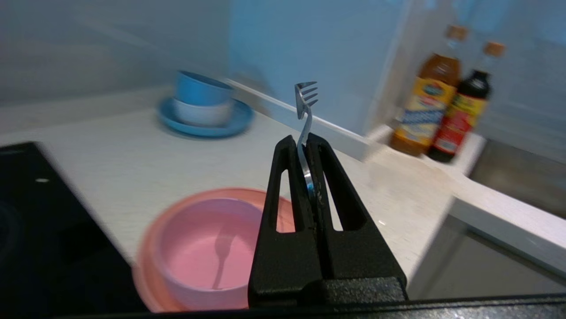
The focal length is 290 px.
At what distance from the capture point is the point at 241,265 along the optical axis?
31.4cm

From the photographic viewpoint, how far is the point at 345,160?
56.6 cm

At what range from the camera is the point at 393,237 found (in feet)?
1.269

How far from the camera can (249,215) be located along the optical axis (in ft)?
1.098
